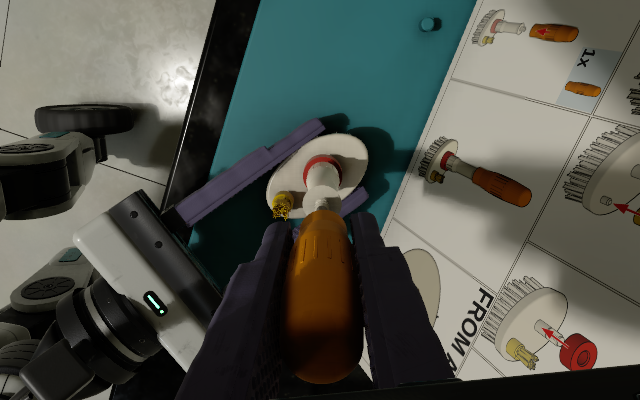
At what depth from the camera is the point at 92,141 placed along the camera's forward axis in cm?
98.5

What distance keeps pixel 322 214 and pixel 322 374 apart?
3.71 inches

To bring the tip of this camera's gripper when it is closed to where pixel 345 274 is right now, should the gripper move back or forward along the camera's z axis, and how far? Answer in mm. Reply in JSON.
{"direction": "back", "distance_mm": 61}

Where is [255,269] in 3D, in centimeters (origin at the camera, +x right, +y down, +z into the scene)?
(-2.3, 2.5, 15.4)

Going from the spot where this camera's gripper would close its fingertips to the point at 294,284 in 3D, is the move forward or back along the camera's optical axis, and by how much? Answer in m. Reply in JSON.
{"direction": "back", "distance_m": 0.065}

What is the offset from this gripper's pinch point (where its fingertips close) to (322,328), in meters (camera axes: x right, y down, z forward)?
(-0.001, 0.016, -0.086)

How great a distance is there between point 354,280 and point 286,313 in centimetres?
2.8

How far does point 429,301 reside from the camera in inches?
12.19

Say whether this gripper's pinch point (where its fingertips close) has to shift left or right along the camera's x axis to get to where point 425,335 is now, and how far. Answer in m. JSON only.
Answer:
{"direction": "right", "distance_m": 0.024}

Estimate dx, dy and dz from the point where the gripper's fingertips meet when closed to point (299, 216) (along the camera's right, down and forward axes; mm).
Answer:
(-17, -7, 121)

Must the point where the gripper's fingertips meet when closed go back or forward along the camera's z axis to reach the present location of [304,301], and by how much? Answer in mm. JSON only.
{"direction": "back", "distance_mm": 78}

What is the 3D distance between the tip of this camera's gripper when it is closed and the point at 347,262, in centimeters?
5.1

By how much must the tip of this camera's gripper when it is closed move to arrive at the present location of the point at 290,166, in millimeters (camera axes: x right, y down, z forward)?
(-23, -44, 110)

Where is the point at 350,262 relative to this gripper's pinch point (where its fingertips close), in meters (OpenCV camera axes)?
(0.010, 0.004, -0.048)

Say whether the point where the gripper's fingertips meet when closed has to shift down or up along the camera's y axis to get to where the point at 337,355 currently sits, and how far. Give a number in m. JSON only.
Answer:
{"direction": "down", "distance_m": 0.024}

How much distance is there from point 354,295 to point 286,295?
0.073ft

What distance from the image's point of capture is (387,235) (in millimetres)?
355

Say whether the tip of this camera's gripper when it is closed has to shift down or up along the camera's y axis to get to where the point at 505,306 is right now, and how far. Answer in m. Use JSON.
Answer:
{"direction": "down", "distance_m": 0.045}

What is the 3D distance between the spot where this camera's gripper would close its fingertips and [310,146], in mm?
121

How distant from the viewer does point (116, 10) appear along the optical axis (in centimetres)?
107.3
